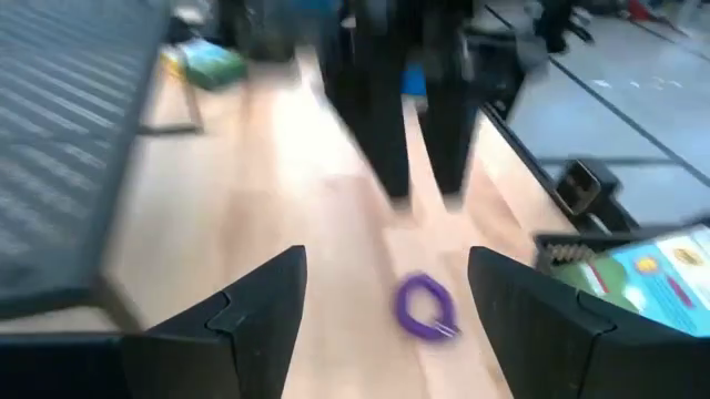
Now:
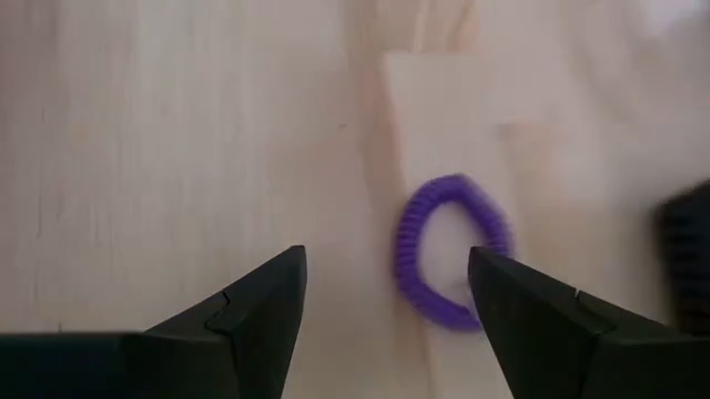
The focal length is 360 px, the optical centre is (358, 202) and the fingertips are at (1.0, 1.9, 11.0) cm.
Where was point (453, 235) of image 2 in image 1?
[424, 300]
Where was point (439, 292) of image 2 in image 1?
[422, 322]
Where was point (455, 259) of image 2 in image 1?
[426, 310]
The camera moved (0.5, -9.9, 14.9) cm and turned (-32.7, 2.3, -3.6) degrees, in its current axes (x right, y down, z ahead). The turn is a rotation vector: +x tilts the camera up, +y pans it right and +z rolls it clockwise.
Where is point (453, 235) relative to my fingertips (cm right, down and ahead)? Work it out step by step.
Match in image 1: (424, 300)
Lens distortion: small
Without the rotation = (424, 300) rotated by (32.7, -2.3, 3.6) degrees = (410, 92)
Disparity in y = 92 - 235 = -143 px
Pixels from centre = 92 - 202 = -110 px
Depth = (focal length · move down - pixels from centre · move ahead) / disparity = (360 · (-9.9) - (-110) · 14.9) / (-143) = (-3564 - (-1639)) / (-143) = -1925 / (-143) = 13.5 cm
Right of the camera = (x - centre x) · depth / focal length = (453 - 358) · 13.5 / 360 = 3.6 cm
Down from the camera = (y - centre y) · depth / focal length = (235 - 202) · 13.5 / 360 = 1.2 cm
From the fingertips = (right, down, depth) - fingertips = (3.6, 1.2, 13.5) - (1.0, 1.9, 11.0) = (2.6, -0.7, 2.5) cm
Between the fingers? no
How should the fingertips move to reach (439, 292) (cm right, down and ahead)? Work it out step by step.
Match in image 1: (422, 322)
Lens distortion: small
Without the rotation = (422, 322) rotated by (32.7, -2.3, 3.6) degrees = (405, 114)
Disparity in y = 114 - 292 = -178 px
Pixels from centre = 114 - 202 = -88 px
Depth = (focal length · move down - pixels from centre · move ahead) / disparity = (360 · (-9.9) - (-88) · 14.9) / (-178) = (-3564 - (-1311.2)) / (-178) = -2252.8 / (-178) = 12.7 cm
Right of the camera = (x - centre x) · depth / focal length = (439 - 358) · 12.7 / 360 = 2.9 cm
Down from the camera = (y - centre y) · depth / focal length = (292 - 202) · 12.7 / 360 = 3.2 cm
From the fingertips = (right, down, depth) - fingertips = (2.9, 3.2, 12.7) - (1.0, 1.9, 11.0) = (1.9, 1.3, 1.7) cm
Between the fingers? maybe
